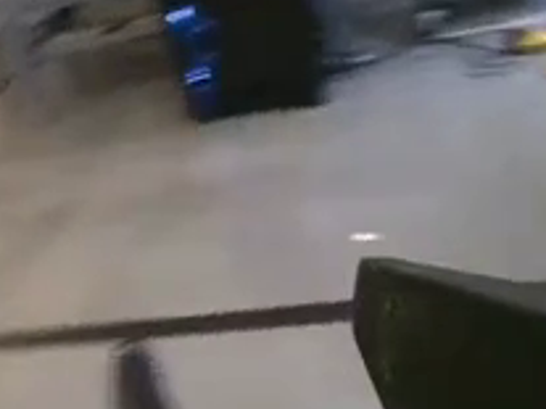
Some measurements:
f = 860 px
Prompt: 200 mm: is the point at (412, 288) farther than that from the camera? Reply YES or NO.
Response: NO.

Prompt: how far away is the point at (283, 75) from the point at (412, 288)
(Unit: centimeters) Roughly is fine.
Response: Just about 276 cm.

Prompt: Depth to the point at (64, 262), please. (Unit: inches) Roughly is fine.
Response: I'd say 91 in.

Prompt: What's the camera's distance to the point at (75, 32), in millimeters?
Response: The camera is 3425 mm from the point at (75, 32).

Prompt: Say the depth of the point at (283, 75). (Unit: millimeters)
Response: Its depth is about 2829 mm.

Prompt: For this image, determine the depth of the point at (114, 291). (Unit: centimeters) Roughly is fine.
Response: Close to 212 cm.

